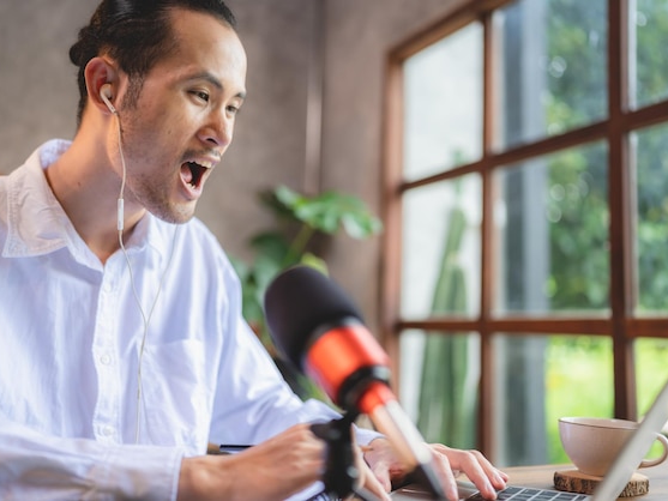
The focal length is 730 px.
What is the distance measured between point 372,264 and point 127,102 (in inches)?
93.5

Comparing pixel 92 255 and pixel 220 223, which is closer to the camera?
pixel 92 255

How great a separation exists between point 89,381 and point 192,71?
513mm

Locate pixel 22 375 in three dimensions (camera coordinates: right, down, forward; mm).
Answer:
(-467, 188, 1095)

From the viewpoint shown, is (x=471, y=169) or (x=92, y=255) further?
(x=471, y=169)

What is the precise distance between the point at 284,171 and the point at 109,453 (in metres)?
3.33

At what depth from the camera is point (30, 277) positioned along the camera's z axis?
1145 millimetres

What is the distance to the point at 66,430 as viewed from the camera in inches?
44.6

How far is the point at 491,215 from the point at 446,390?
0.78m

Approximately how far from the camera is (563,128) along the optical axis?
2.69 meters

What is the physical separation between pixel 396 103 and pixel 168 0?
230 cm

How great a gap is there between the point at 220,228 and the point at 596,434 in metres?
3.02

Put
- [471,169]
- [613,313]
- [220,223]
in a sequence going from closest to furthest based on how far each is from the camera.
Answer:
[613,313]
[471,169]
[220,223]

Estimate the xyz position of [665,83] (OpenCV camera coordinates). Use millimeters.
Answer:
(970, -490, 2163)

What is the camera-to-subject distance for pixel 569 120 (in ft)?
9.03

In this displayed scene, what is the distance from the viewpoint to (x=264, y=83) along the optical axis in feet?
13.1

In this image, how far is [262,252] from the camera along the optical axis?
364 cm

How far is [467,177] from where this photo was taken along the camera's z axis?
3.00m

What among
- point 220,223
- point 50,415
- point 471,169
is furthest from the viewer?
point 220,223

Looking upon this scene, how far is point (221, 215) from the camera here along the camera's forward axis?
383 cm

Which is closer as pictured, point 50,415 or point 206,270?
point 50,415

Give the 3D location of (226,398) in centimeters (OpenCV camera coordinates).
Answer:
(-20, 28, 136)

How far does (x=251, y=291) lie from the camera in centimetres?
337
